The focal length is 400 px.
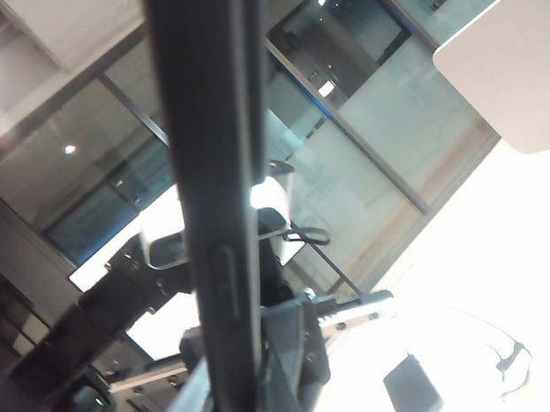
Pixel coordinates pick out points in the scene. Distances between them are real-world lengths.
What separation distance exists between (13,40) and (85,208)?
4.154ft

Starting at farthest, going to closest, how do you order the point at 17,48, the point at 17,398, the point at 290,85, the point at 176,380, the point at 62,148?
the point at 290,85
the point at 62,148
the point at 17,48
the point at 17,398
the point at 176,380

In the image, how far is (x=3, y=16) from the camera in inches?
93.08

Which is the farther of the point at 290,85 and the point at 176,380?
the point at 290,85

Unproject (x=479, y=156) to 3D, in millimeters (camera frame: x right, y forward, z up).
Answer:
(1821, 3556, 440)

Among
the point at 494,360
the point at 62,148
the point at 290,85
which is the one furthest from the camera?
the point at 290,85

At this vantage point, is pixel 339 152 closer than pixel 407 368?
No

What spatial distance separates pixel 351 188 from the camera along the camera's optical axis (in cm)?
346.3

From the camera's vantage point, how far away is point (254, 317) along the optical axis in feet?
0.222

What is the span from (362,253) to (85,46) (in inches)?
101.59

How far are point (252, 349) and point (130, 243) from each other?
0.279 m

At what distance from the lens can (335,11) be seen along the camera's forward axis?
3.571 m

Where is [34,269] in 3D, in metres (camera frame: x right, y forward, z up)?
(-1.742, 2.957, -0.461)

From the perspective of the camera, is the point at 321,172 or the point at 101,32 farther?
the point at 321,172

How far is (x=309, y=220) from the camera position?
3.412 meters

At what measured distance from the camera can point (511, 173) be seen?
0.980m

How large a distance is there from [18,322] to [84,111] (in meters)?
1.769

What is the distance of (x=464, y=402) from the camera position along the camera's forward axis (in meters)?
0.554

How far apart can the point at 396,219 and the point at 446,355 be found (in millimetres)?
2919

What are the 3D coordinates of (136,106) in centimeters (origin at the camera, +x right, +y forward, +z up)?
(-111.3, 325.4, 80.2)

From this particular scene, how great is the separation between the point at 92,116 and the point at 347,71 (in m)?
2.159

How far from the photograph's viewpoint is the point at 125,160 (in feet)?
10.637

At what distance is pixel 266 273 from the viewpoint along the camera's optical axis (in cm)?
26.1
